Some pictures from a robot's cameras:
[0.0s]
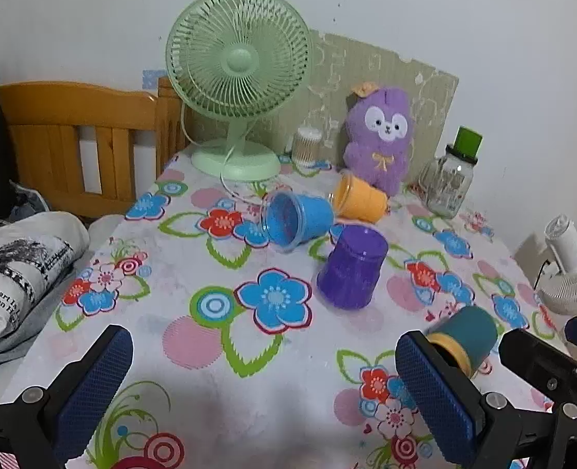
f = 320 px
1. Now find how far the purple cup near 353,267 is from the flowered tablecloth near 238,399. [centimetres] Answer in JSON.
{"answer_cm": 16.9}
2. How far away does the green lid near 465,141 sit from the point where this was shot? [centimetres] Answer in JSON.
{"answer_cm": 53.3}
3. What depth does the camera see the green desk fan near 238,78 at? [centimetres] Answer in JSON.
{"answer_cm": 41.4}
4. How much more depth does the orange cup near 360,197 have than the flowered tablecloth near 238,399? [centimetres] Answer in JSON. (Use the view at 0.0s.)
{"answer_cm": 24.3}
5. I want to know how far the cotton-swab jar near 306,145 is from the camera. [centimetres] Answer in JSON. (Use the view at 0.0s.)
{"answer_cm": 64.3}
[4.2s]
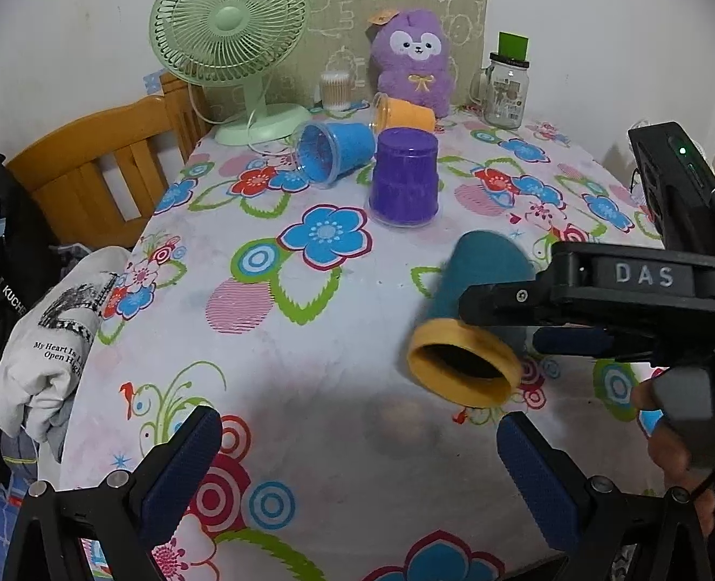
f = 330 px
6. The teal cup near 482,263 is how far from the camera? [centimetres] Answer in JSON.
{"answer_cm": 18.9}
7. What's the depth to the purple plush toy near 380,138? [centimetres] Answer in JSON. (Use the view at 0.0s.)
{"answer_cm": 58.1}
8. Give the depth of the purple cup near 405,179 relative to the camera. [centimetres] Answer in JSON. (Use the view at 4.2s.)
{"answer_cm": 27.3}
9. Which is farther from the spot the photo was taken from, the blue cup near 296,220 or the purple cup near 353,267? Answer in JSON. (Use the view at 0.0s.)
{"answer": "blue cup"}
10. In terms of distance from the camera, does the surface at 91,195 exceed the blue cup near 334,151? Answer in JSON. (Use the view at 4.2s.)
{"answer": true}
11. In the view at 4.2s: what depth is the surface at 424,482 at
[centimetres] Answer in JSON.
{"answer_cm": 16.0}
